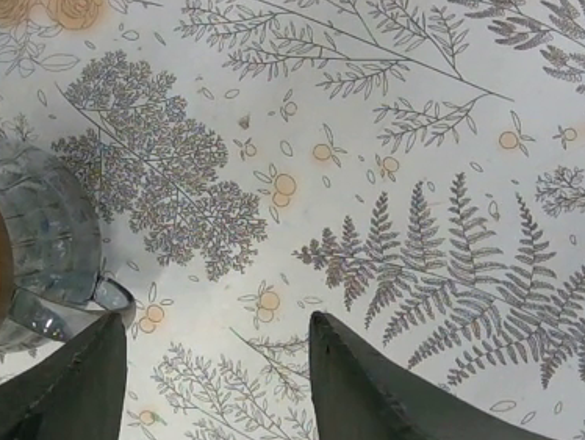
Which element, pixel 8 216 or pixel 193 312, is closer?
pixel 8 216

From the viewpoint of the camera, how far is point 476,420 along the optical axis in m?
0.084

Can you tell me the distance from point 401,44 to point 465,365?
0.162 meters

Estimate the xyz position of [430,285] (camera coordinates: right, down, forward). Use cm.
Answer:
(6.8, 3.3, 31.4)

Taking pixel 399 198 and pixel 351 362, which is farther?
pixel 399 198

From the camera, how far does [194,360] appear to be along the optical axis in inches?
12.60

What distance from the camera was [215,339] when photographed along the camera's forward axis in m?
0.319

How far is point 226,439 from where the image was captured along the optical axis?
0.323m

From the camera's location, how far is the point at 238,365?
32.0 centimetres

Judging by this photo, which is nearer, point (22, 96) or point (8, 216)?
point (8, 216)

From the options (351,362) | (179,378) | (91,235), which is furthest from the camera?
(179,378)

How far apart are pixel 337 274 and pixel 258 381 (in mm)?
70

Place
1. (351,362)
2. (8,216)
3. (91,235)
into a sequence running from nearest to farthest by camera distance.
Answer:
1. (351,362)
2. (8,216)
3. (91,235)

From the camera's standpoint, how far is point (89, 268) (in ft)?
0.959

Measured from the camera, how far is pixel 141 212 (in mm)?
315

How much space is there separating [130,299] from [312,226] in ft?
0.326

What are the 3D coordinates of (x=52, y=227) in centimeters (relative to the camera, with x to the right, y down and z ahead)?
(-11.2, 0.4, 27.7)

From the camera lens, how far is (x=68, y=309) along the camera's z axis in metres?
0.236

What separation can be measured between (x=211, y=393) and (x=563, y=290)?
0.184m

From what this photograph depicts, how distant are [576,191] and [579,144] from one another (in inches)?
0.87

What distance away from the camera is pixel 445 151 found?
1.015ft

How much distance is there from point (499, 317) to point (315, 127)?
0.430 ft

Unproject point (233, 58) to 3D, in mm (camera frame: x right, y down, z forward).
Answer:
(-30, -80, 308)
